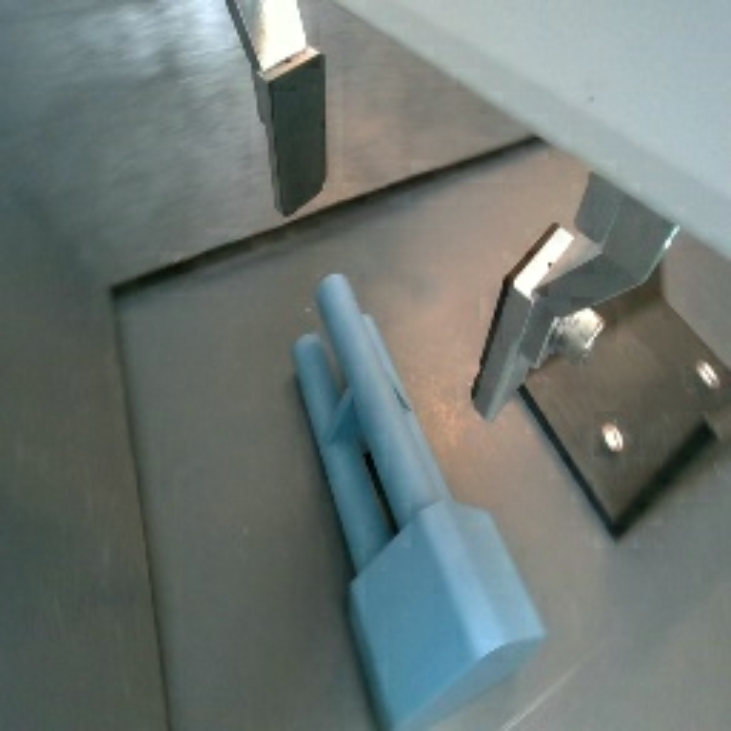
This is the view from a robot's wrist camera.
> Estimate how far from the lens the spot at pixel x=118, y=346 is. Use m. Leave out the unit.
0.262
> What's the camera's distance to the spot at pixel x=61, y=235? Use m. Leave out the unit.
0.261
> camera to the spot at pixel x=98, y=438 distance pls
Use m. Leave out the unit.
0.210
> Estimate the distance that separates the spot at pixel x=175, y=703 and the spot at pixel x=61, y=235. Use m. Leave out the unit.
0.206
> What depth would a depth sensor at the camera report for the spot at pixel x=175, y=703? Use m. Leave out the unit.
0.179
> What's the spatial distance between the spot at pixel x=98, y=438 and the spot at pixel x=35, y=678? Use m. Leave out the unit.
0.085
> Report the depth value at the spot at pixel x=255, y=432. Use m. Leave out the unit.
0.240
